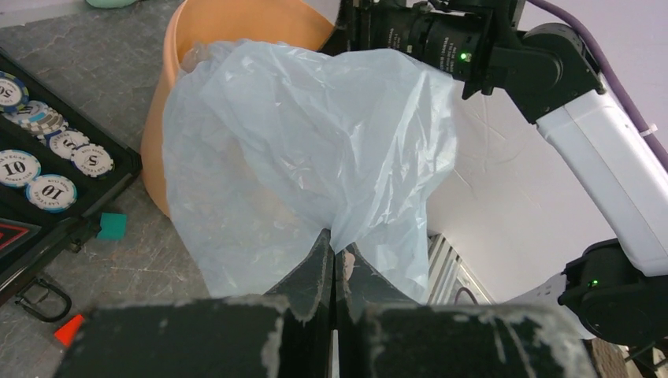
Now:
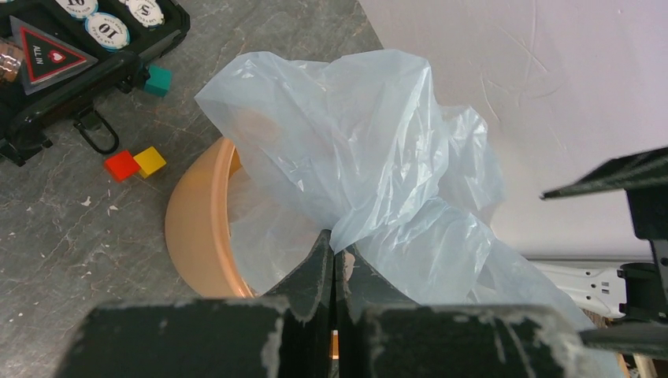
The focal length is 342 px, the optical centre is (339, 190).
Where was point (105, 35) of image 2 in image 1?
[50, 197]
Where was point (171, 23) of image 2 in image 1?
[122, 167]
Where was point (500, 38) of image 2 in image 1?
[454, 114]
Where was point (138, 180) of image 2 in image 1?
hidden
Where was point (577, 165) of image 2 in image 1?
[553, 221]
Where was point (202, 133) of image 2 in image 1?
[166, 267]
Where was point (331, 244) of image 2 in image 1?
on the gripper
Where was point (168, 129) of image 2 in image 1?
[127, 273]
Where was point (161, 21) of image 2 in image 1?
[110, 167]
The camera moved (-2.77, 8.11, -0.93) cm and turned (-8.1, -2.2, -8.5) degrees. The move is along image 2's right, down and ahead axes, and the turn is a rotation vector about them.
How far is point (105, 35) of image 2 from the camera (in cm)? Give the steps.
In image 1: (50, 197)
Lens distortion: small
With the camera's turn undone = (50, 197) rotated by (8.1, 2.2, 8.5) degrees = (73, 108)
Parallax in y = 108 - 35 = 73 px
Pixels from centre = 108 - 190 = -82 px
Depth = (focal length * move down - pixels from centre * move ahead) / parallax = (342 * 8.11 - (-82) * (-0.93)) / 73 = (2773.62 - 76.26) / 73 = 2697.36 / 73 = 37.0 cm
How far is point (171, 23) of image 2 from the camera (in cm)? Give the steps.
In image 1: (122, 167)
Lens distortion: small
With the camera's turn undone = (122, 167) rotated by (8.1, 2.2, 8.5) degrees = (144, 88)
Parallax in y = 88 - 23 = 65 px
Pixels from centre = 88 - 190 = -102 px
Depth = (focal length * move down - pixels from centre * move ahead) / parallax = (342 * 8.11 - (-102) * (-0.93)) / 65 = (2773.62 - 94.86) / 65 = 2678.76 / 65 = 41.2 cm
